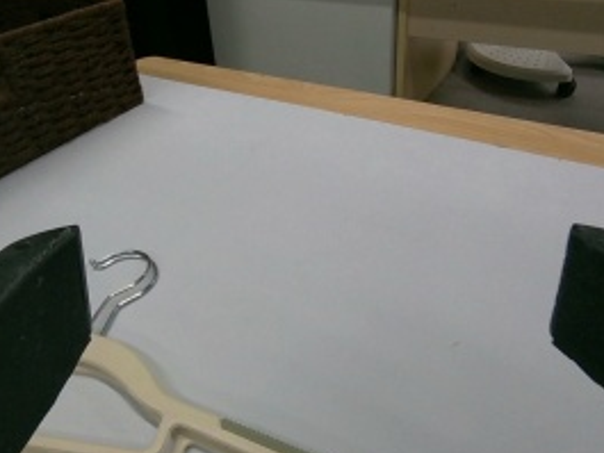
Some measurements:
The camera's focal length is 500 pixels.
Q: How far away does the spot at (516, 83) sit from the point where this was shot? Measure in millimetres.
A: Its depth is about 1868mm.
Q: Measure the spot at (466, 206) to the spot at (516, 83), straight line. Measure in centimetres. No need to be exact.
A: Around 172cm, point to point.
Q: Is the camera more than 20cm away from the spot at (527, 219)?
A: Yes.
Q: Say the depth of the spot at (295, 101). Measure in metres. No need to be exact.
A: Estimated at 0.58m.
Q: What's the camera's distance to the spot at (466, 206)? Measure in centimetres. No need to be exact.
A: Estimated at 38cm.
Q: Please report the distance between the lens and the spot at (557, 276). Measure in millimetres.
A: Around 316mm.
